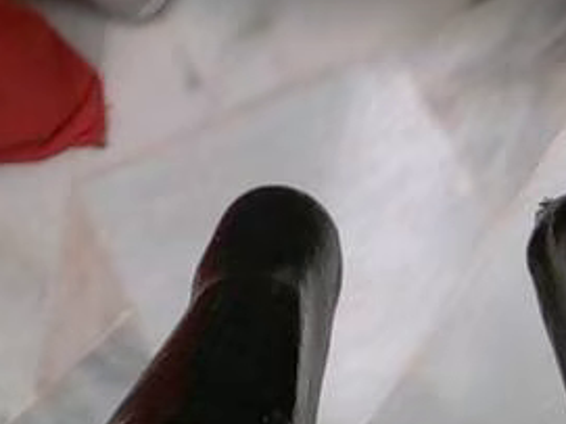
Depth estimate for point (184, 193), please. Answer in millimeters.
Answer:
703 mm
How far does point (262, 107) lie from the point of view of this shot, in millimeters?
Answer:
700 mm
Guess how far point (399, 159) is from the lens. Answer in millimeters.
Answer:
666 mm
